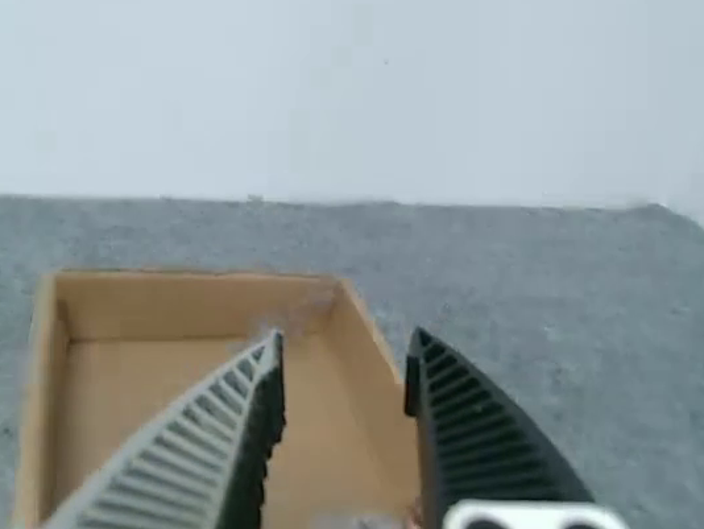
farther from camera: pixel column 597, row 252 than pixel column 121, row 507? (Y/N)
Y
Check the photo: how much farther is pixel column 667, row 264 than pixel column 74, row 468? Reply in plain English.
Around 304 mm deeper.
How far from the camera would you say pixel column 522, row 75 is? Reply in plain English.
About 546 mm from the camera.
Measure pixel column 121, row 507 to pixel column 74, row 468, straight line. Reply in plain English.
227 mm
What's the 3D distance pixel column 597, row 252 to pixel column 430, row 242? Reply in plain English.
Around 172 mm, point to point.
